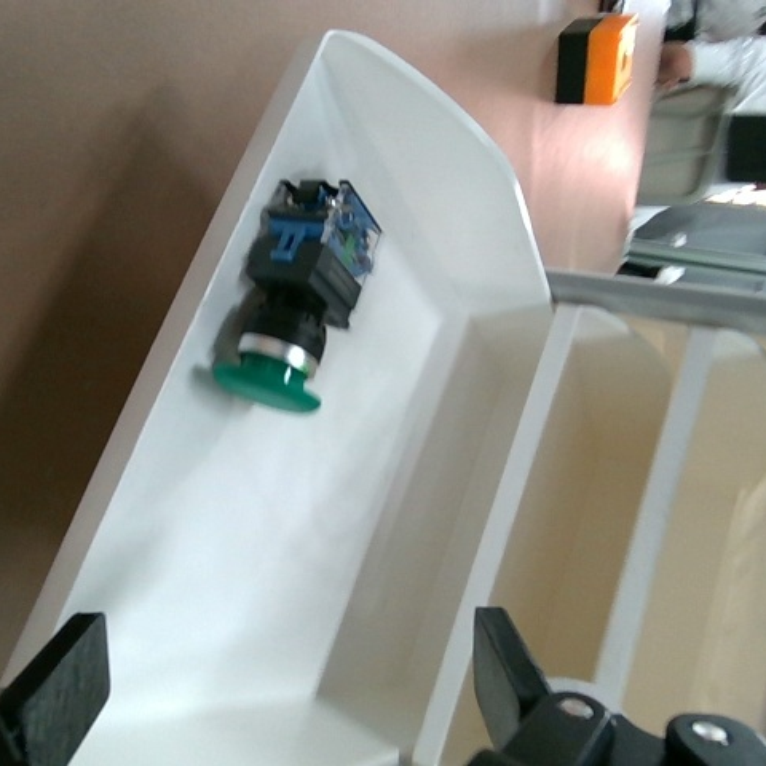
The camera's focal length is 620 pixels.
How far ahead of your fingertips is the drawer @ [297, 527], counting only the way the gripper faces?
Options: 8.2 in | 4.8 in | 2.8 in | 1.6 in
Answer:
4.8 in
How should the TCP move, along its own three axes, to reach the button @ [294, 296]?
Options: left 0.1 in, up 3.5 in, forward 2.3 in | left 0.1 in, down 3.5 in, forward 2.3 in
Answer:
left 0.1 in, up 3.5 in, forward 2.3 in
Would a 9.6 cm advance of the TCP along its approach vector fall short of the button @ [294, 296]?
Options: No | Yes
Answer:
No
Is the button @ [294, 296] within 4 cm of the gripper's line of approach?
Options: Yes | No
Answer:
No
